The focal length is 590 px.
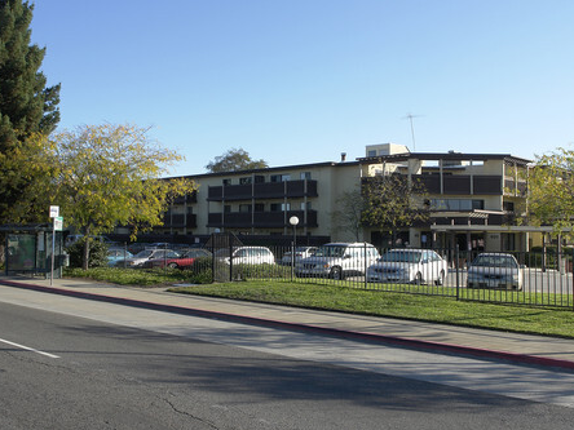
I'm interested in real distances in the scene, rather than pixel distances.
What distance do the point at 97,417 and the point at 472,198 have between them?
144 feet

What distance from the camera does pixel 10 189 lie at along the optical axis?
30460 millimetres

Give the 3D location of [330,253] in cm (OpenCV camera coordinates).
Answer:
(150, 134, 2013)

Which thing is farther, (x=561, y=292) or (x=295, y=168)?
(x=295, y=168)

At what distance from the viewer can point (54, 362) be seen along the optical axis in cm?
848

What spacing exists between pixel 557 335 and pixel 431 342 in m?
2.57

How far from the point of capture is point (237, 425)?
567 cm

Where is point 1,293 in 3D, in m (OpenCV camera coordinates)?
(-9.21, 2.56, 19.34)

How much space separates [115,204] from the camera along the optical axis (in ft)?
80.8

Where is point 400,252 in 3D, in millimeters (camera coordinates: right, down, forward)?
(3507, 1162, 18040)

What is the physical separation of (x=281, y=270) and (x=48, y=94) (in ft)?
69.9

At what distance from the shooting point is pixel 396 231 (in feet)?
149

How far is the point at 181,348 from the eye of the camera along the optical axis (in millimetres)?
9964

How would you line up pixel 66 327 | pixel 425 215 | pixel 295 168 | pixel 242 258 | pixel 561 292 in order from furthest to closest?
pixel 295 168
pixel 425 215
pixel 242 258
pixel 561 292
pixel 66 327

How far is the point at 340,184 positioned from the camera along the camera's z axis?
2018 inches

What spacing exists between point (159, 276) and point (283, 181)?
2992 cm

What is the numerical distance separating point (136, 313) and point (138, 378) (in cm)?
774

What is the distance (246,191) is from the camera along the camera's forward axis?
53.9 meters

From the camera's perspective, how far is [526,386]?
25.0 feet

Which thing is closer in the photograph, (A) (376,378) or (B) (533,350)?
(A) (376,378)

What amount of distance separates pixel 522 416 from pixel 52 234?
21961 millimetres

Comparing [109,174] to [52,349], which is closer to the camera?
[52,349]

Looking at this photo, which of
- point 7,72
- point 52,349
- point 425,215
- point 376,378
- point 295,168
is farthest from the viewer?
point 295,168
